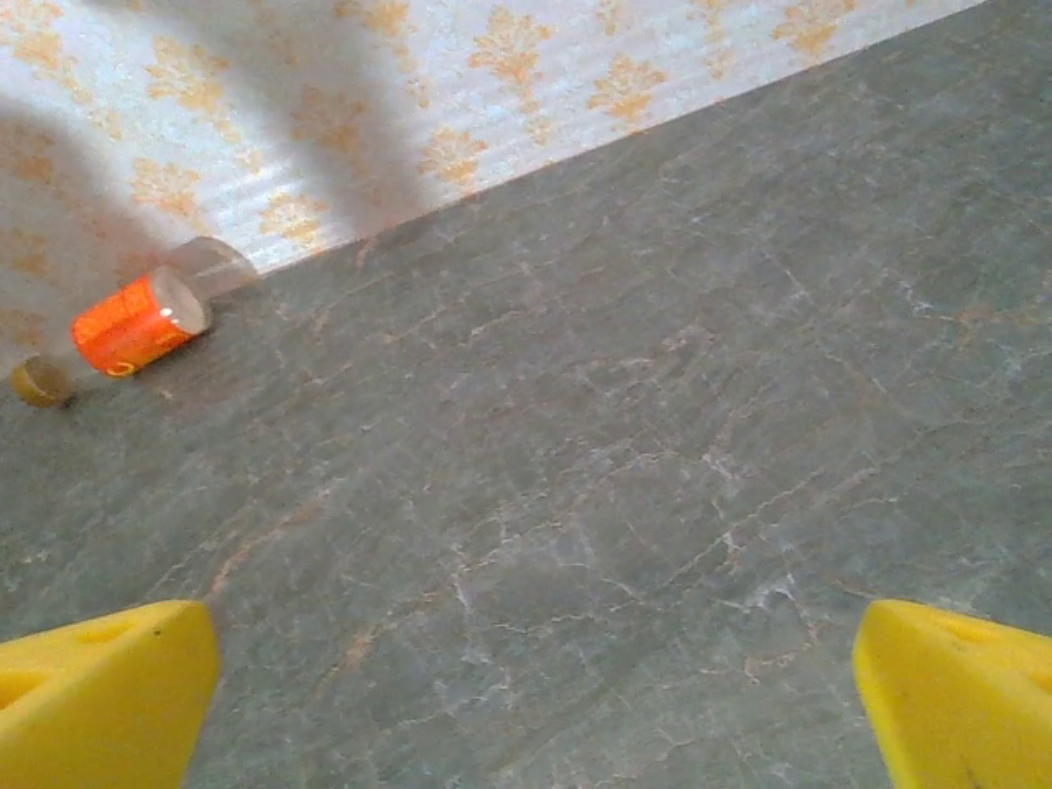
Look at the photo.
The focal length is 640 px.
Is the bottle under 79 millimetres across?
Yes
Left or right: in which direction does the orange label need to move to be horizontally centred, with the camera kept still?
Right
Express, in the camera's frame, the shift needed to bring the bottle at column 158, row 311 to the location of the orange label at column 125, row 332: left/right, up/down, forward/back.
Left 27 millimetres / down 16 millimetres / forward 3 millimetres
